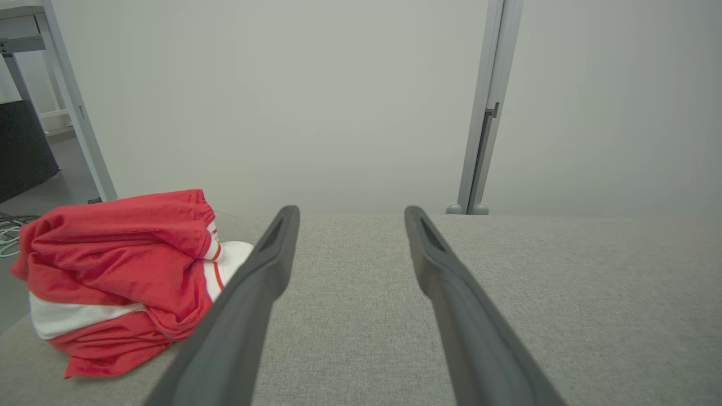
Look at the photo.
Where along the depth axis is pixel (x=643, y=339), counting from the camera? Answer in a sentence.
The distance between the lens and pixel (x=643, y=339) is 223 mm.

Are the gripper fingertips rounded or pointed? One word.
Rounded

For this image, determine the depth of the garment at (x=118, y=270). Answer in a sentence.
The range from the camera to the garment at (x=118, y=270) is 213 mm.

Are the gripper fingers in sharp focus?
No, the gripper fingers look blurry.

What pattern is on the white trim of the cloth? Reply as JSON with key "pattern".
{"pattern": "stripes"}

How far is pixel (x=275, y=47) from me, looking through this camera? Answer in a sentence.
Looking through the camera, pixel (x=275, y=47) is about 606 mm away.

